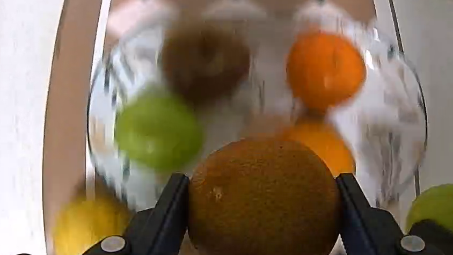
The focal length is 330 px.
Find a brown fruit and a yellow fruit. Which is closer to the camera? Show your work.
Brown fruit: at (203, 64), depth ≈ 20.8 cm
Yellow fruit: at (86, 222), depth ≈ 17.9 cm
Compare the depths: 17.9 < 20.8
Closer to the camera: yellow fruit
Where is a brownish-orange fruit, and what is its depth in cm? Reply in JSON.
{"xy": [263, 212], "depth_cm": 9.1}
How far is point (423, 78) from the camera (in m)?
0.308
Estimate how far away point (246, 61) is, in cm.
23.0
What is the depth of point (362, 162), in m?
0.265
